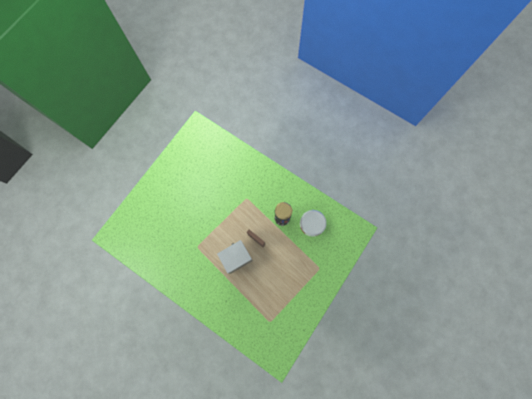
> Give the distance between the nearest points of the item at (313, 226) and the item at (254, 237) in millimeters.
129
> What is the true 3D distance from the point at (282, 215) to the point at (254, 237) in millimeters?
114
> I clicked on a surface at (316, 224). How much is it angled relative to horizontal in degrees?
0
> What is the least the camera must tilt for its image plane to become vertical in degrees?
76
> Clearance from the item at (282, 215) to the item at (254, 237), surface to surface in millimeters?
78
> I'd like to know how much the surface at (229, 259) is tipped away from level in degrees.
0
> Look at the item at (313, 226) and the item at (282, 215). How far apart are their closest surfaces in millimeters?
34
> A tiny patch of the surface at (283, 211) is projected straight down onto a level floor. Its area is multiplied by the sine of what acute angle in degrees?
90
